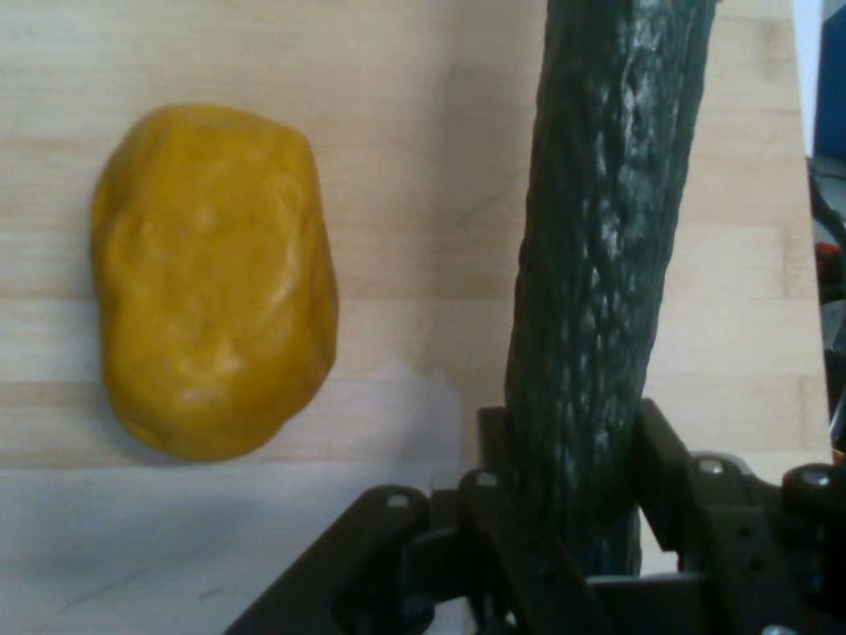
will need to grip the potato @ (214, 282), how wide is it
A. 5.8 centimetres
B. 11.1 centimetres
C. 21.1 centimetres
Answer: A
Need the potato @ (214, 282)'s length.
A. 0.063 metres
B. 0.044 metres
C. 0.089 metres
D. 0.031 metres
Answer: C
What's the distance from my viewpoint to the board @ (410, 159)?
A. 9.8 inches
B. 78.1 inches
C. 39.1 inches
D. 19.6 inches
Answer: A
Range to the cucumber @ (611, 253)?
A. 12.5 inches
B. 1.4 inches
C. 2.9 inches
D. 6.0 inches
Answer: D
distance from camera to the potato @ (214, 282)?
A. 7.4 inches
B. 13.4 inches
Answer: A
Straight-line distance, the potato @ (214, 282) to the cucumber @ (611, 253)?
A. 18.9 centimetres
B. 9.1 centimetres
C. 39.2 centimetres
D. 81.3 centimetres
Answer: B
